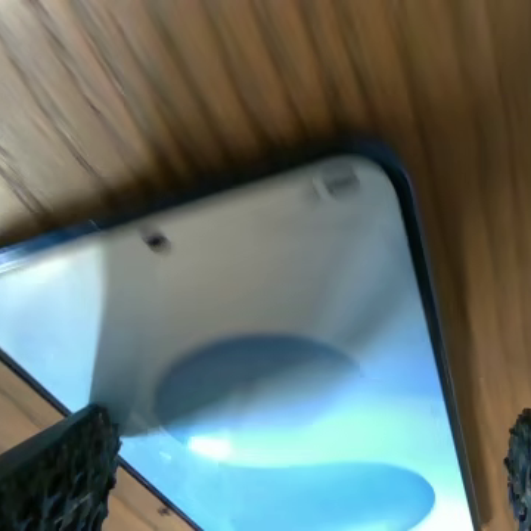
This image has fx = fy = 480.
Wrist camera up/down from the gripper axis toward the phone at pixel (226, 314): up
left or right from the jaws to the phone at pixel (226, 314): left
